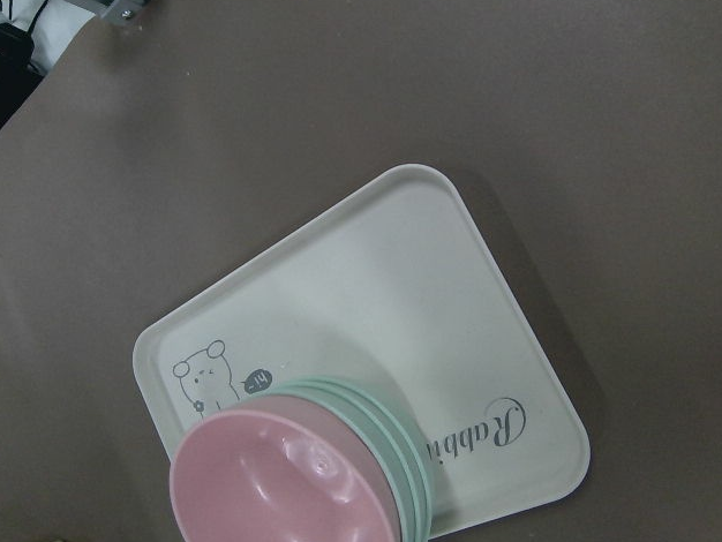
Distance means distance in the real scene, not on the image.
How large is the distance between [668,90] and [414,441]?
23.7 cm

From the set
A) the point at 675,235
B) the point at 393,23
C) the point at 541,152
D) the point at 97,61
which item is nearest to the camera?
the point at 675,235

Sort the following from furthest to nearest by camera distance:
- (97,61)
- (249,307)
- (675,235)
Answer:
1. (97,61)
2. (249,307)
3. (675,235)

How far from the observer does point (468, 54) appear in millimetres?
323

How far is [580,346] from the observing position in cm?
30.7

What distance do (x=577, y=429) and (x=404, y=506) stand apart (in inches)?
4.39

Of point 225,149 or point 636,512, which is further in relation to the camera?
point 225,149

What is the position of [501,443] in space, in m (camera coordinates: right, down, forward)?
(0.086, 0.106, 0.328)

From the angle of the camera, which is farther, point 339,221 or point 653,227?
point 339,221

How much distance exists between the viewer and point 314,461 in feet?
1.106

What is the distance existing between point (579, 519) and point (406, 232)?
0.657 feet

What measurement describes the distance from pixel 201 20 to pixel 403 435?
0.334 meters

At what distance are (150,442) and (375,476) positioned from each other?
26.8 centimetres

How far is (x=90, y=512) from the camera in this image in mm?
493

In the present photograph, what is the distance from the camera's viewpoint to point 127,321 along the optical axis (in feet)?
1.499

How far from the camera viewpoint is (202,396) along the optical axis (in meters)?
0.426

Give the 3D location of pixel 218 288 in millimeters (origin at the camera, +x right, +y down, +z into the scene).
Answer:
(-108, 14, 405)

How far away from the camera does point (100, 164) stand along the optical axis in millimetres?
458

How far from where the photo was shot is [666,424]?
0.292m

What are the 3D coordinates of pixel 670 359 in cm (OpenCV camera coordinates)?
(16.8, 4.8, 28.9)

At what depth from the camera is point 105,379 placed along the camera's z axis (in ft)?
1.552

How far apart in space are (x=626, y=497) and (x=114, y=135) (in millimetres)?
457

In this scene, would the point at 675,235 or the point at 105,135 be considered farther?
the point at 105,135
